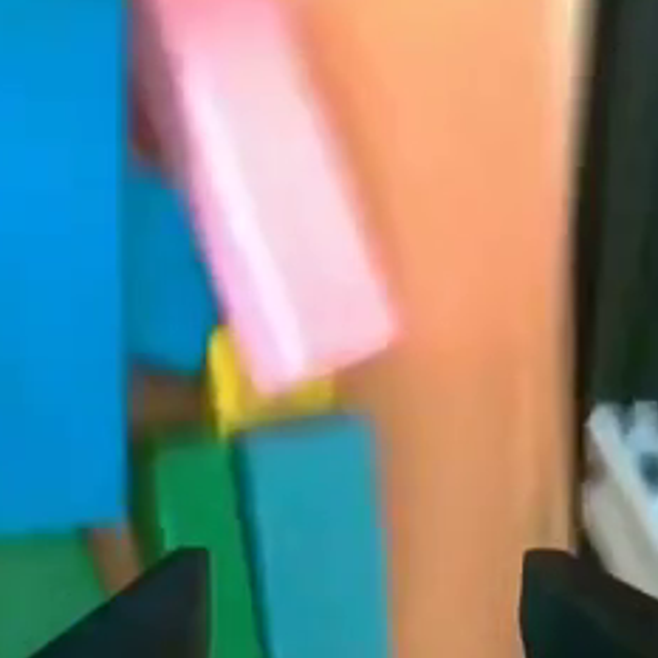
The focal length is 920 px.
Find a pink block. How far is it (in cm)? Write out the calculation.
Location: (247, 142)
Edges: (174, 167), (323, 114)
Size in the image = √((323 − 174)² + (167 − 114)²) = 158 px
Physical size ≈ 2.5 cm
Depth = focal length × physical size ÷ size in the image = 920 × 2.5 ÷ 158 = 14.6 cm
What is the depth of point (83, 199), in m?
0.119
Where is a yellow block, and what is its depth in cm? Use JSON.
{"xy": [241, 408], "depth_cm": 14.6}
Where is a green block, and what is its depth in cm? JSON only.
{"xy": [29, 591], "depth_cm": 12.8}
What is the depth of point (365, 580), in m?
0.158
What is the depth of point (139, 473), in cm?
13.8
